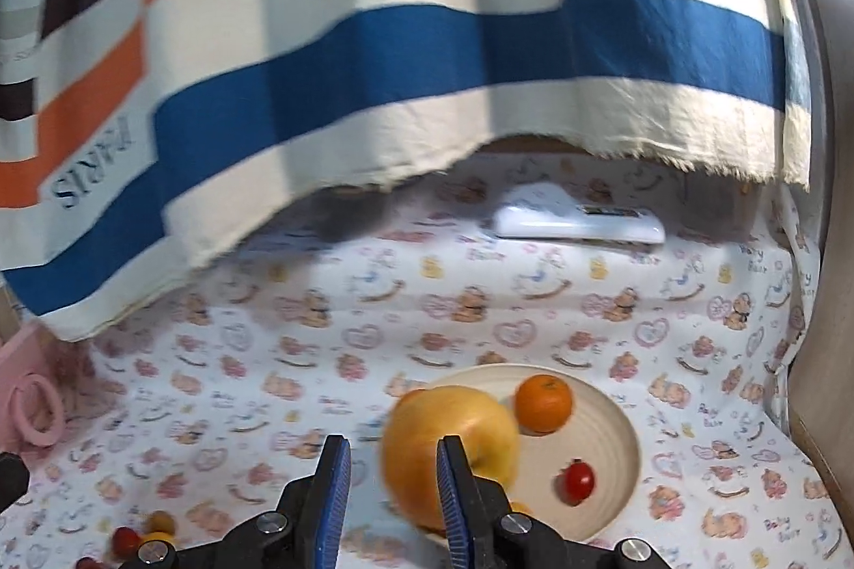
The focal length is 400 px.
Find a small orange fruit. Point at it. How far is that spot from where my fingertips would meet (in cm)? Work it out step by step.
Where the fingertips would meet: at (397, 453), depth ≈ 12.9 cm
Small orange fruit: at (543, 402), depth ≈ 28.9 cm
Forward = object depth - fingertip depth = 28.9 - 12.9 = 16.0 cm
Right of the fingertips ≈ 11.3 cm
Down from the fingertips ≈ 0.9 cm
Total distance = √(forward² + right² + down²) = √(16.0² + 11.3² + 0.9²) = 19.6 cm
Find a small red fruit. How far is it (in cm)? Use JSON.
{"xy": [576, 478], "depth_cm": 23.9}
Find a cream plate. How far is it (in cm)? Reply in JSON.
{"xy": [597, 434], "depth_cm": 28.3}
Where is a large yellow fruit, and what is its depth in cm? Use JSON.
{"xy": [467, 414], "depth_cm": 21.2}
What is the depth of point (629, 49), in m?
0.16
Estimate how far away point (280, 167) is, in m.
0.25
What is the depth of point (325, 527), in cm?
8.0
